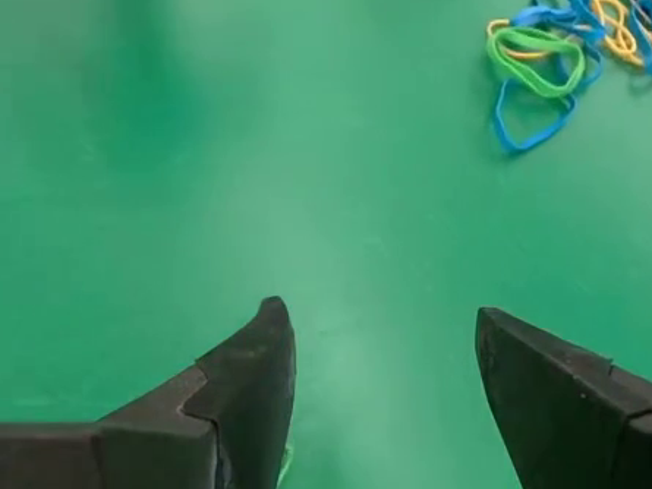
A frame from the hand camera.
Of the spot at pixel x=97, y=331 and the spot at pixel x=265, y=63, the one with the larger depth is the spot at pixel x=265, y=63.
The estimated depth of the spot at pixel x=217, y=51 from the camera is 0.285 m.
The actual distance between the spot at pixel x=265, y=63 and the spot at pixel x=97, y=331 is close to 0.176 m.
